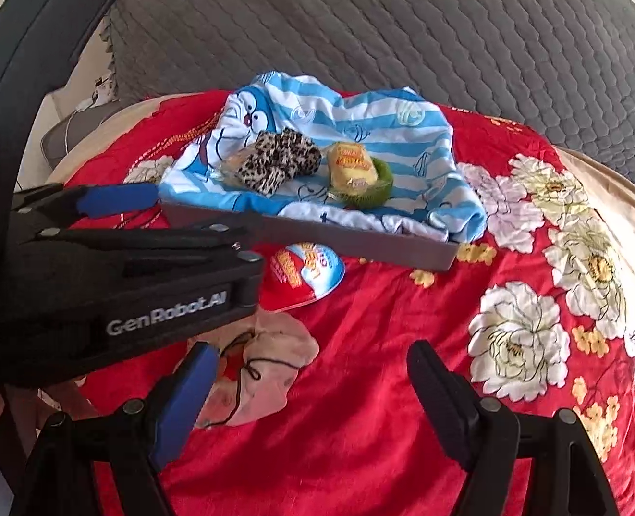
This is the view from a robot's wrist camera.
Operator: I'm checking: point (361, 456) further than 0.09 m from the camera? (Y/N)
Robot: Y
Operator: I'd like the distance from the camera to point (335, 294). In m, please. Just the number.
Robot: 0.238
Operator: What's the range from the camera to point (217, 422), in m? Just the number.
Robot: 0.156
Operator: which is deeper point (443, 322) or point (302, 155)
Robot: point (302, 155)
